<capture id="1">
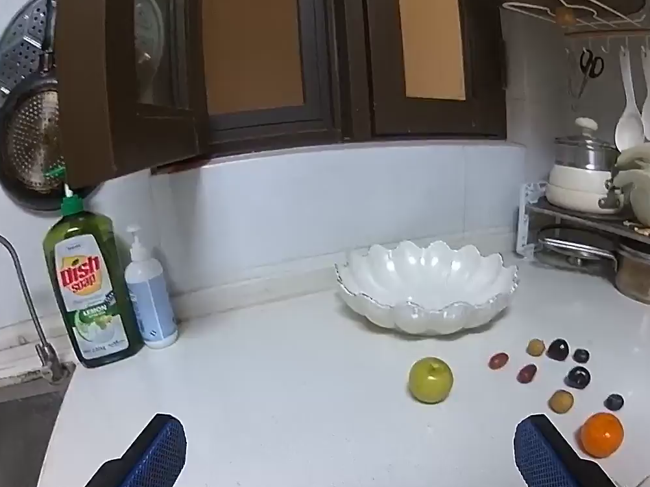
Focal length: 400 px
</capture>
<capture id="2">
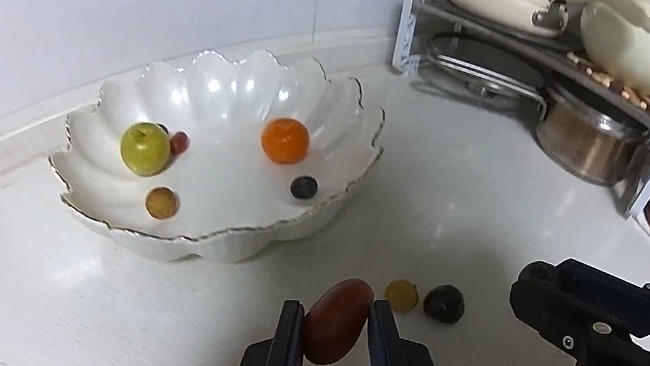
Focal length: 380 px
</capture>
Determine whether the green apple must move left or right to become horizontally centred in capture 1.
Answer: Left
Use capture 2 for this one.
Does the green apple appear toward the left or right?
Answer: Left
